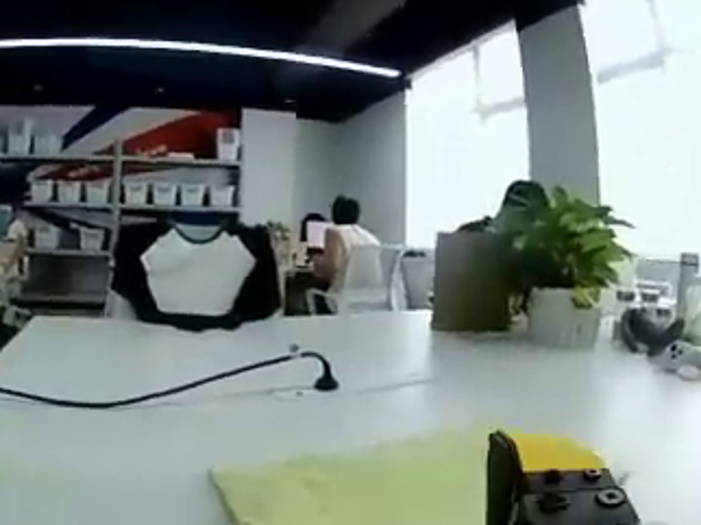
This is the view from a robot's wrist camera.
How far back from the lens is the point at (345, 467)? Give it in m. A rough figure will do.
~0.44 m.
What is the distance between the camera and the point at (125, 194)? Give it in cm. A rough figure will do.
~471 cm.
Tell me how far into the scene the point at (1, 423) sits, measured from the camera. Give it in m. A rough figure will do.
~0.39 m.
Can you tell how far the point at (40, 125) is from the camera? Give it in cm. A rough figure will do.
~441 cm.
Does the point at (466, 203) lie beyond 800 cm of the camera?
No.
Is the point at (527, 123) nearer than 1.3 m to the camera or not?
No.
